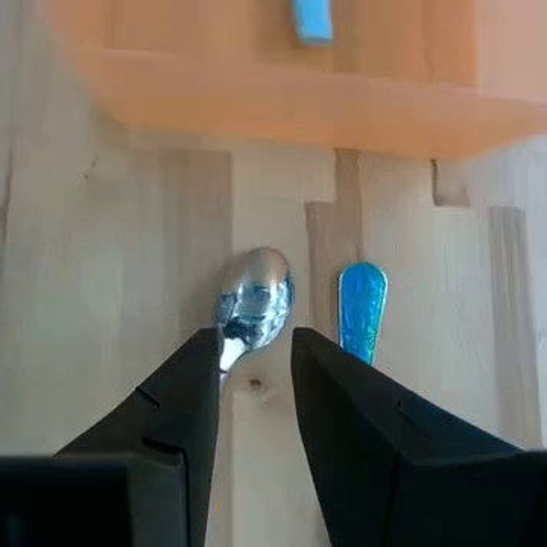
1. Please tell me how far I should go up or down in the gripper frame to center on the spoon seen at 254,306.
down by 25 millimetres
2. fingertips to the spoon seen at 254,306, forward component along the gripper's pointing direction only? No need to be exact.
81 millimetres
